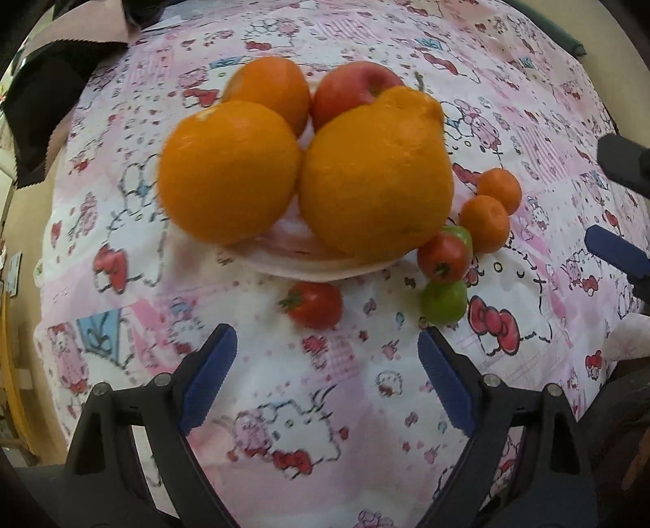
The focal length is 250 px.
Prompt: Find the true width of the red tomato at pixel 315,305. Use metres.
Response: 0.035

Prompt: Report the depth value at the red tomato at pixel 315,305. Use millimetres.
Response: 130

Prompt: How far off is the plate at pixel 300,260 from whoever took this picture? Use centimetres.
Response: 14.8

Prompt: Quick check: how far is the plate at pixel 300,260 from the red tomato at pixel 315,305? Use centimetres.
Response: 3.1

